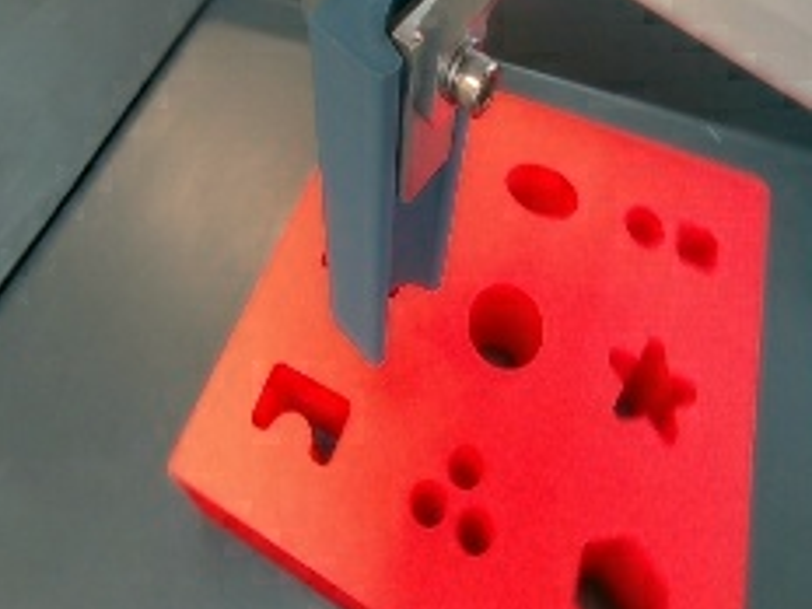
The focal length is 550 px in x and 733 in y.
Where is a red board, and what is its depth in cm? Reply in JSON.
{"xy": [544, 484], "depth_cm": 22.7}
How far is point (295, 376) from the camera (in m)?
0.26
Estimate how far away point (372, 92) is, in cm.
12.1
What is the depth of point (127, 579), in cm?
27.2
